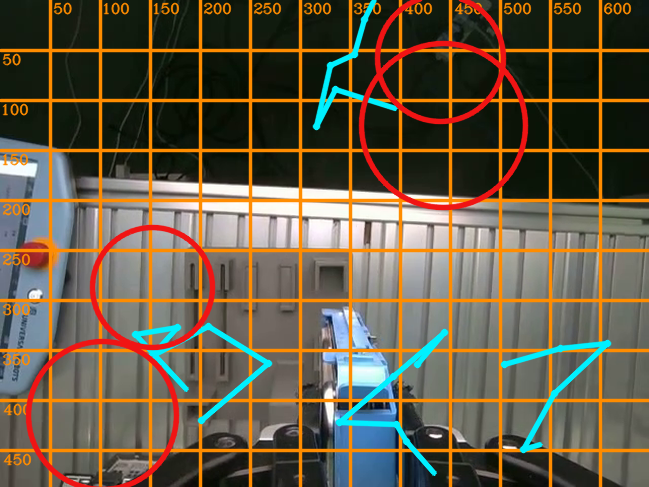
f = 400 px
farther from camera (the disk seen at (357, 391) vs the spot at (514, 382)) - the spot at (514, 382)
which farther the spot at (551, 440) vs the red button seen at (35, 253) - the spot at (551, 440)
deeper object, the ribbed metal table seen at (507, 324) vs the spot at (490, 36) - the spot at (490, 36)
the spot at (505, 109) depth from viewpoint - 130.7 cm
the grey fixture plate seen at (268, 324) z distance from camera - 49.8 cm
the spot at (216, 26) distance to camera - 129.7 cm
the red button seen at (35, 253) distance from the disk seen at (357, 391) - 45.5 cm
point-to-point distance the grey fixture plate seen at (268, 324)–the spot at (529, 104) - 123.5 cm
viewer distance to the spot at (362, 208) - 50.6 cm
